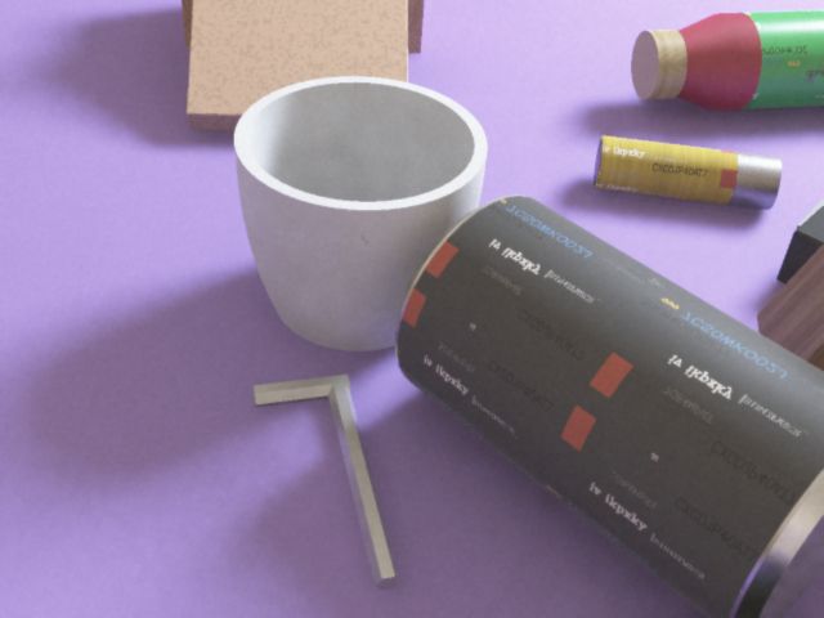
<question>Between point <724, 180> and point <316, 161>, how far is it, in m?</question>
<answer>0.161</answer>
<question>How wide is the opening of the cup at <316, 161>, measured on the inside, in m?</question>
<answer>0.070</answer>
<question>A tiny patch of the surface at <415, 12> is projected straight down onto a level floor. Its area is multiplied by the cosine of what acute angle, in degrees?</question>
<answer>90</answer>
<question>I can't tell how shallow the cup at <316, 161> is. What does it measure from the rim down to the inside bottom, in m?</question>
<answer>0.061</answer>
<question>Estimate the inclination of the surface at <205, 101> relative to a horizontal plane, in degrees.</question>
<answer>33</answer>
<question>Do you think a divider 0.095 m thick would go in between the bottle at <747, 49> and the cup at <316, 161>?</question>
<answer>Yes</answer>
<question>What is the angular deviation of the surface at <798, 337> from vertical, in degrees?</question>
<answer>20</answer>
